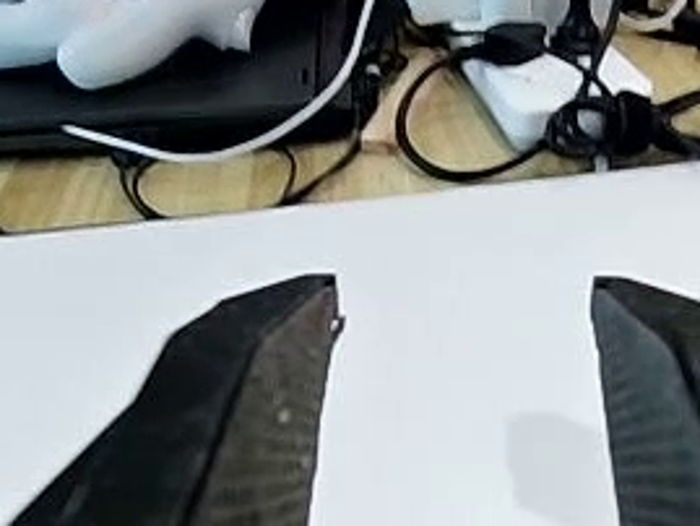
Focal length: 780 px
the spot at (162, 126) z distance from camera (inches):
18.7
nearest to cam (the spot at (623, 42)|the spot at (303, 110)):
spot at (303, 110)
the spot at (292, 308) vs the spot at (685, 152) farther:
spot at (685, 152)
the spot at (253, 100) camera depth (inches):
18.8
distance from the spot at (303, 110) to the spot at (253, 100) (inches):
1.2
